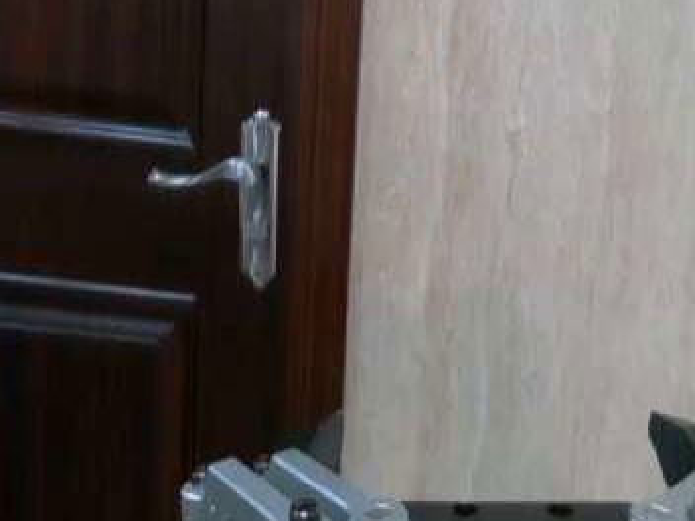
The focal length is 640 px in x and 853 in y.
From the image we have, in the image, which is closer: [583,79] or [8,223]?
[583,79]

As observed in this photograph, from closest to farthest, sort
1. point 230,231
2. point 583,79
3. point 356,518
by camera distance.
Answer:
point 356,518, point 583,79, point 230,231

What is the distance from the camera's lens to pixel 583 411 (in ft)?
2.104

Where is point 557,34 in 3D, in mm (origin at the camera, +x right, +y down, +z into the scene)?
(203, -165, 586)

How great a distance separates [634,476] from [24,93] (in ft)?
2.462

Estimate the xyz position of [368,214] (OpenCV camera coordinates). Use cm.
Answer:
(2.3, -3.6, 64.3)

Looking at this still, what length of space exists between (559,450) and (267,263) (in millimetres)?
364

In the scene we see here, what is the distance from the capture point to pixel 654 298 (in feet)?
2.006

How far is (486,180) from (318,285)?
0.182 m

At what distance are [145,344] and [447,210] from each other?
399 millimetres

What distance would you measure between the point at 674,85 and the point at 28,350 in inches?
30.25

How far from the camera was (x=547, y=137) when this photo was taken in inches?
23.73

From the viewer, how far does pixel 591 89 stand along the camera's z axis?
1.931 ft

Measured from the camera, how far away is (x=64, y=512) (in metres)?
0.870

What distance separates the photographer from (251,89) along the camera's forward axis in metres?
0.748

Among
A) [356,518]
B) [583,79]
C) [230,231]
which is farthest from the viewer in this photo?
[230,231]

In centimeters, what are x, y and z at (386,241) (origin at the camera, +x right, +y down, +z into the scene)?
(4.1, -1.5, 64.5)

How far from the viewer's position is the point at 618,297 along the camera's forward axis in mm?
617

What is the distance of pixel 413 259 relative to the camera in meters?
0.643

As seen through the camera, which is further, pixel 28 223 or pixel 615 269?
pixel 28 223

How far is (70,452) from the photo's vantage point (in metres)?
0.855

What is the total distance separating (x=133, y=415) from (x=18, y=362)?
141mm
